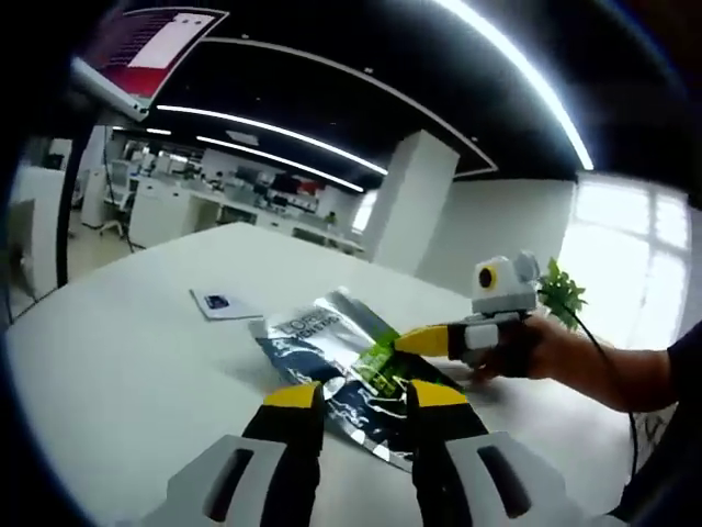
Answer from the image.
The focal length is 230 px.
The z-distance from the camera to the surface at (527, 301) is 0.21 meters.
The z-distance from the camera to the surface at (479, 136) is 2.37 meters.
The z-distance from the camera to the surface at (529, 240) is 2.36 meters.
